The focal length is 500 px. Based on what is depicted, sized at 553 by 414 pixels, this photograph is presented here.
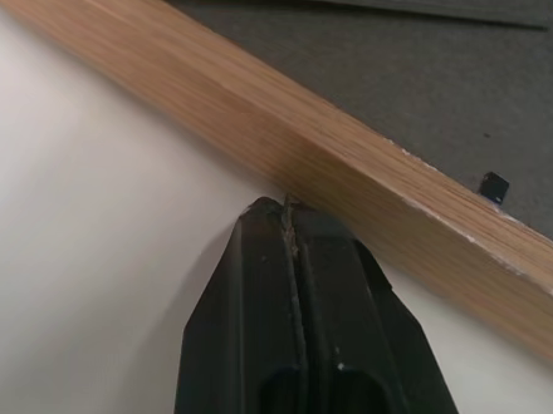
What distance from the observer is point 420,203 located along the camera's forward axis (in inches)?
3.31

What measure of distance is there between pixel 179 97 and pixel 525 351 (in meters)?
0.089

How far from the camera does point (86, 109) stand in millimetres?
106

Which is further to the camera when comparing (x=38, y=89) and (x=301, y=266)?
(x=38, y=89)

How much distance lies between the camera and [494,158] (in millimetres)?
95

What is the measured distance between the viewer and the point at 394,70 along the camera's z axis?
98mm

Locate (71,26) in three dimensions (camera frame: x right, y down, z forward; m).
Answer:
(-0.040, -0.035, 0.092)

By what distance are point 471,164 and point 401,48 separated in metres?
0.028

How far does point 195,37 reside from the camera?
86 millimetres

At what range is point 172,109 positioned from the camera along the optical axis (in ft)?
0.308

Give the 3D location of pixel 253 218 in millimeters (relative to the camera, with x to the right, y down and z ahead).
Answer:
(-4, 2, 83)

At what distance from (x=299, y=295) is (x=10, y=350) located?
5.4cm

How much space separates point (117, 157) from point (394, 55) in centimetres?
6.1

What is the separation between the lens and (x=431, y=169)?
8.9 centimetres

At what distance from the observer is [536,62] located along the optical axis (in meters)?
0.113

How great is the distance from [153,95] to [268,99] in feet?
0.079

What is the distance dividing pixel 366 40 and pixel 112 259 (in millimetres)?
66

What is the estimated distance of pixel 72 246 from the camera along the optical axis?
0.094 metres

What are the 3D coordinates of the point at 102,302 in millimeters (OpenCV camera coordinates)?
(-32, 18, 91)
